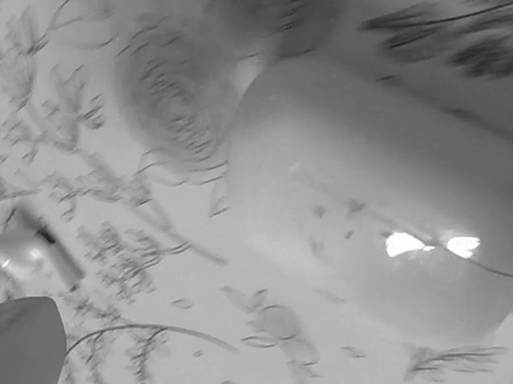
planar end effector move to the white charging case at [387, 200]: 16 mm to the right, 23 mm up
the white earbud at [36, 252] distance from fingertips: 124 mm
